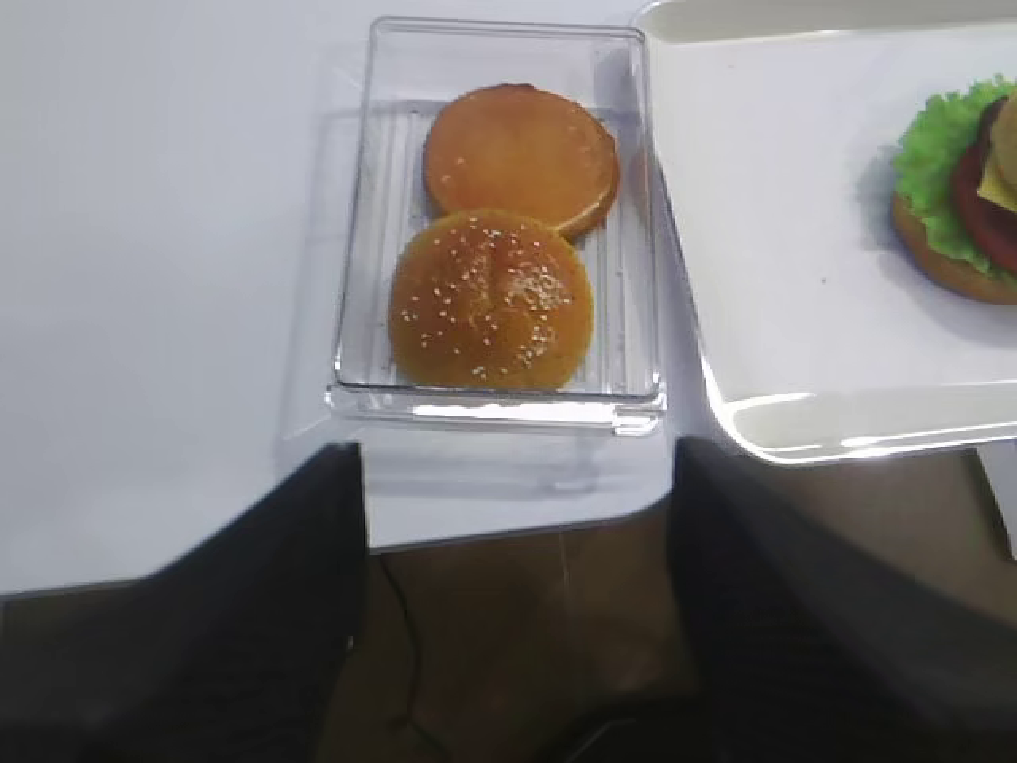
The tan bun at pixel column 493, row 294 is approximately 0.09m in width.
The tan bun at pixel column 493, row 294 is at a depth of 0.33m.
